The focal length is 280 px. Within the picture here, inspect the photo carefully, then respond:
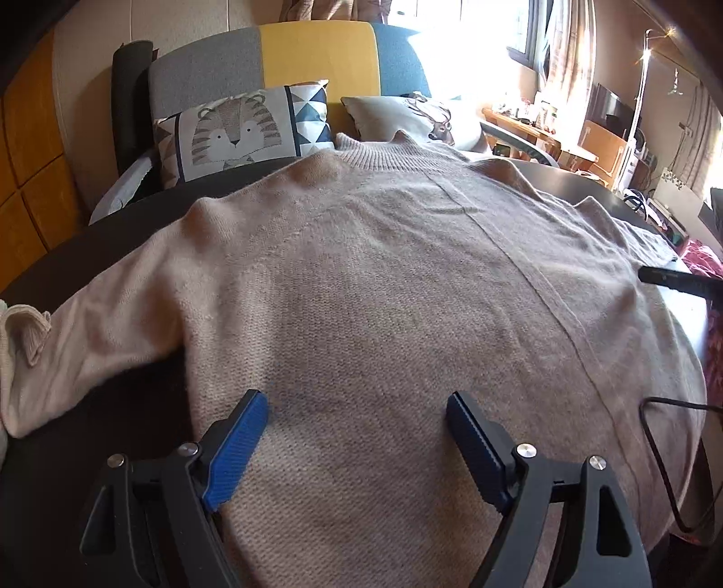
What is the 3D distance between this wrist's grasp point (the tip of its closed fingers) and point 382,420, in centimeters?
2.7

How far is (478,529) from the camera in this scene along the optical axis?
2.86 inches

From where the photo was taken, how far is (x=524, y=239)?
21.3 cm

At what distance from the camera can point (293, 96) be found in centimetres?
56.6

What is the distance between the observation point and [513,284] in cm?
17.0

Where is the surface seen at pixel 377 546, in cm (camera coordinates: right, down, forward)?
(0.8, 8.2, 7.4)

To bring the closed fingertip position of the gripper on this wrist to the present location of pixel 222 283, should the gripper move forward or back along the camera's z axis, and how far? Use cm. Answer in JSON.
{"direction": "forward", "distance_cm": 2.7}

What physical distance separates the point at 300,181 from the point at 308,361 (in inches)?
7.76

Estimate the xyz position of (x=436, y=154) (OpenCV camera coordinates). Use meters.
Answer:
(0.119, -0.239, 0.347)

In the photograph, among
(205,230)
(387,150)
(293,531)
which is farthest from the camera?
(387,150)

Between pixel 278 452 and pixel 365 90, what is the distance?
38.27 inches

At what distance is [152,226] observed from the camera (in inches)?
9.72

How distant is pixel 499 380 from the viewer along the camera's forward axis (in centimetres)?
12.2

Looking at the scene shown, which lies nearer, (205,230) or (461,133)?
(205,230)

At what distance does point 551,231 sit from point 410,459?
276 millimetres

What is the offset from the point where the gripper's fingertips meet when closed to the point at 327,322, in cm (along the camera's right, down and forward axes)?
(-1.4, -3.2, 1.0)

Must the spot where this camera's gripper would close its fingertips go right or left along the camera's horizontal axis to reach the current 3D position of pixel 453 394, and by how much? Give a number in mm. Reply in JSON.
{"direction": "right", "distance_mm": 40}

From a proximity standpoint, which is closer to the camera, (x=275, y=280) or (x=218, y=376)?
(x=218, y=376)

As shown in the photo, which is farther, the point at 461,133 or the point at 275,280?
the point at 461,133

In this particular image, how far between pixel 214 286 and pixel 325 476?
12.7 cm

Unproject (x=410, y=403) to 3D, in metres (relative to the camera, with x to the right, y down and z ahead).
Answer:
(0.023, 0.037, 0.112)

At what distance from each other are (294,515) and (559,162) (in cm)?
148.5

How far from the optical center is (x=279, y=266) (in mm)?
168

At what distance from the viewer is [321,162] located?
0.845 ft

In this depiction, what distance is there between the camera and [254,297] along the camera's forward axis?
15.0 cm

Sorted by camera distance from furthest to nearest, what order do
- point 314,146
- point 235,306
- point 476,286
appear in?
1. point 314,146
2. point 476,286
3. point 235,306

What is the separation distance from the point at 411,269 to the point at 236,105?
737mm
